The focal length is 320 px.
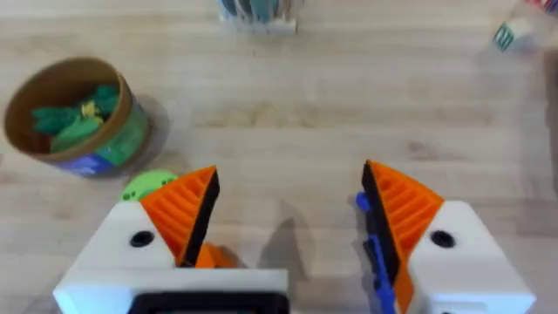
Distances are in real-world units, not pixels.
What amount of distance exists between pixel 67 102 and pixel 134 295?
1.406 ft

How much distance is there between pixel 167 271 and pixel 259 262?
0.925 feet

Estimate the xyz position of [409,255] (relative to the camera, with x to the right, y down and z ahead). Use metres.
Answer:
(0.045, 0.037, 0.114)

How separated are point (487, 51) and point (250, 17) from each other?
1.161ft

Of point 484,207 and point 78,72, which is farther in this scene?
point 78,72

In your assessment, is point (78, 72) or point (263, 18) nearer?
point (78, 72)

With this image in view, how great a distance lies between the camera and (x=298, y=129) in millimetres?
436

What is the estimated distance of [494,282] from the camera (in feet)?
0.329

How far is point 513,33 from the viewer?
435mm

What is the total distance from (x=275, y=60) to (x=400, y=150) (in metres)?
0.228

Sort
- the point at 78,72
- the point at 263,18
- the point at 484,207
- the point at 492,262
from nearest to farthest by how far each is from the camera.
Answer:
the point at 492,262 < the point at 484,207 < the point at 78,72 < the point at 263,18

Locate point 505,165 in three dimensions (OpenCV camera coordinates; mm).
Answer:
(273, 16, 390)

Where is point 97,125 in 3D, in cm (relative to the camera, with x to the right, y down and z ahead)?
(-20.6, -3.0, 35.3)

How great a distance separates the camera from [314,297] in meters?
0.350

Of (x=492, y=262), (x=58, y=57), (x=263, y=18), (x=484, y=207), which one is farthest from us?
(x=58, y=57)

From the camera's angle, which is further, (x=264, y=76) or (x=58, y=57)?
(x=58, y=57)

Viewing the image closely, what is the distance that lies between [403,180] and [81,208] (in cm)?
41.7

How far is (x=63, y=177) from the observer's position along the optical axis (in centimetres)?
43.8

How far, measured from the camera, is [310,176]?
0.406 m

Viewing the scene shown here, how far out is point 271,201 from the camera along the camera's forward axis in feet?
1.305

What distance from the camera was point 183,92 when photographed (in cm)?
47.9

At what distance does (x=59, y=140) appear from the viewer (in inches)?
14.24

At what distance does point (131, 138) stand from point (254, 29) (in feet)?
0.845
